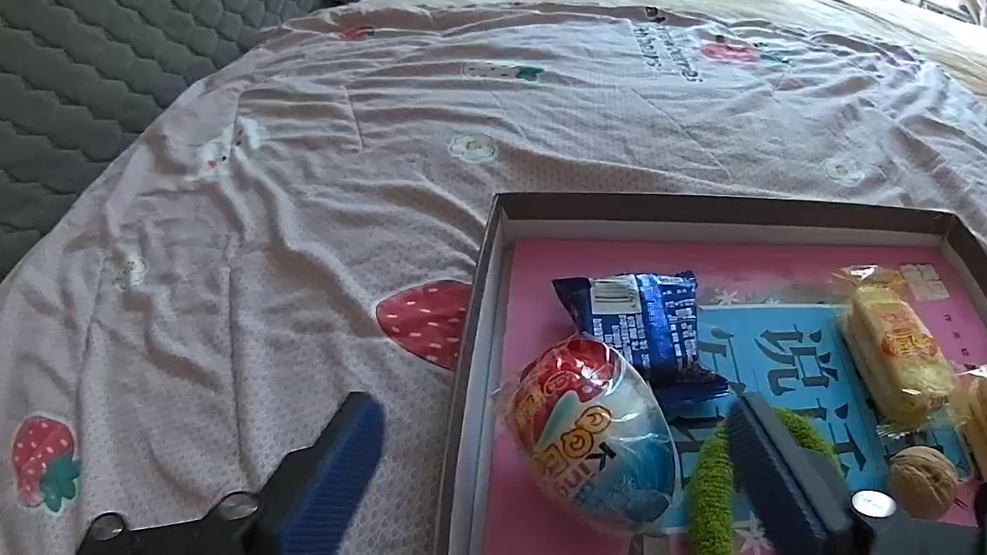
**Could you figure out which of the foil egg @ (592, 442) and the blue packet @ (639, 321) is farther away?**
blue packet

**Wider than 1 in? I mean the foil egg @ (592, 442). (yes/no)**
yes

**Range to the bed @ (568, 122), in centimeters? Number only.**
38.1

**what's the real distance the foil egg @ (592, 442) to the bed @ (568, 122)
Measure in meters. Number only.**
0.281

